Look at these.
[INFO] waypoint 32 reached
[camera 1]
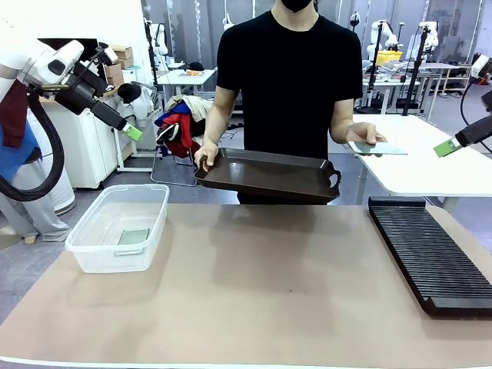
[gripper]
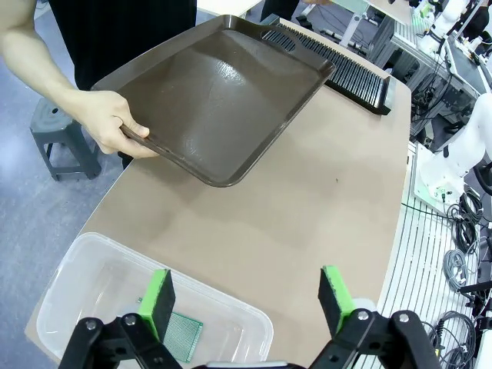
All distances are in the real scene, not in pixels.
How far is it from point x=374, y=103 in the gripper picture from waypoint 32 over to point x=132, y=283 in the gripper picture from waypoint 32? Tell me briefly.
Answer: approx 77.2 centimetres
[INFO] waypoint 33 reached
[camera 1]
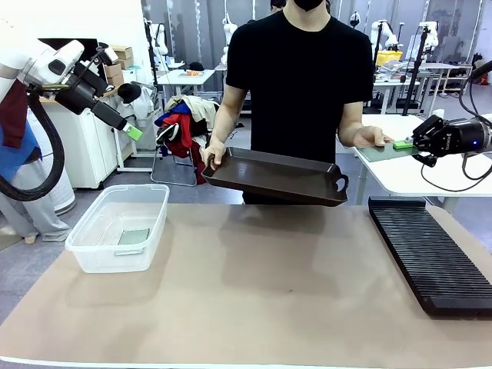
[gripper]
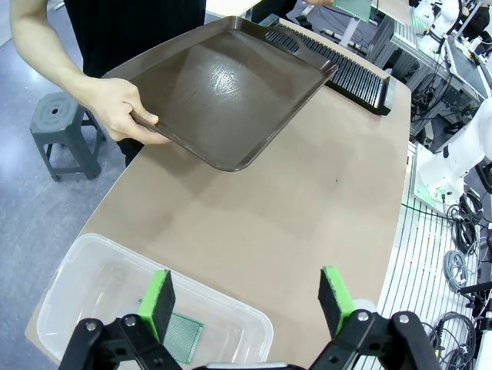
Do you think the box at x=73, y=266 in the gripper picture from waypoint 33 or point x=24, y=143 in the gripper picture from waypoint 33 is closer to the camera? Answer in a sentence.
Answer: The box at x=73, y=266 in the gripper picture from waypoint 33 sits closer.
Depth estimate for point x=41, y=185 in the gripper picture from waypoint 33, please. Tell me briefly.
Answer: Looks like 130.2 centimetres.
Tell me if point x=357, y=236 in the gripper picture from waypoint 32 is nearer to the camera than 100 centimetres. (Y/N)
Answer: Y
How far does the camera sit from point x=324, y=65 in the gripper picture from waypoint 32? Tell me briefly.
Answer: Depth: 52.5 centimetres.
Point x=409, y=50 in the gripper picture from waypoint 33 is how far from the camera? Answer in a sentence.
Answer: The camera is 139.7 centimetres from point x=409, y=50 in the gripper picture from waypoint 33.
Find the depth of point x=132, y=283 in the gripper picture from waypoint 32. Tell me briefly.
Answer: 43.8 centimetres from the camera.
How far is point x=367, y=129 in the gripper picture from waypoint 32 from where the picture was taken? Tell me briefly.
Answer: Looks like 71.1 centimetres.
